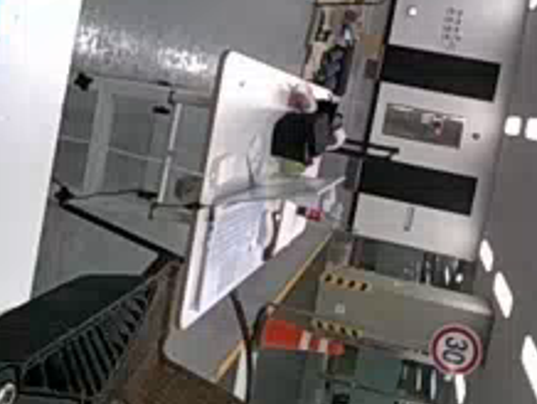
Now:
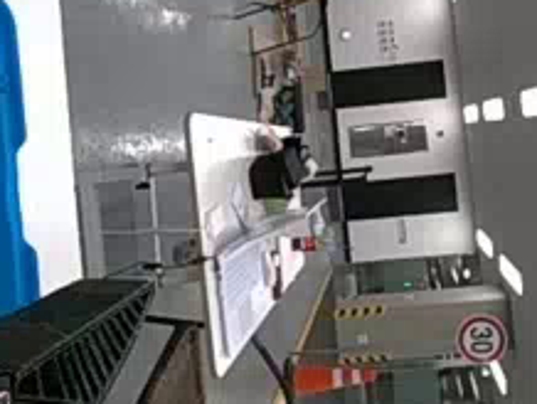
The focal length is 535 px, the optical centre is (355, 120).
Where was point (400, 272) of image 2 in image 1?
[395, 256]
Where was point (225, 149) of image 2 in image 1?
[255, 96]
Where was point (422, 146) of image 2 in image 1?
[454, 143]
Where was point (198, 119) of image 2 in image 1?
[235, 59]
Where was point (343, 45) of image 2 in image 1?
[407, 21]
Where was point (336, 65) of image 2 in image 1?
[394, 38]
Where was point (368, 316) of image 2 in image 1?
[351, 289]
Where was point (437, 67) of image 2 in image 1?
[492, 70]
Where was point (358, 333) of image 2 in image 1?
[337, 303]
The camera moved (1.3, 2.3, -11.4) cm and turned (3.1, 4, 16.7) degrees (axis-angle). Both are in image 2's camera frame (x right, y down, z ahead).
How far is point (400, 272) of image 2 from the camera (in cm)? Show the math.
Same point in image 1: (395, 256)
Lens distortion: small
With the camera's turn undone = (395, 256) rotated by (-3.1, -4, -16.7) degrees = (400, 274)
Shift in y = 274 - 272 = 2 px, too small to triangulate
Estimated depth ~ 906.4 cm
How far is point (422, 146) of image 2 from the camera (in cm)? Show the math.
Same point in image 1: (454, 143)
Lens distortion: small
With the camera's turn undone = (454, 143) rotated by (-3.1, -4, -16.7) degrees = (423, 147)
Shift in x = 423 - 422 = 1 px, too small to triangulate
Estimated depth ~ 888.3 cm
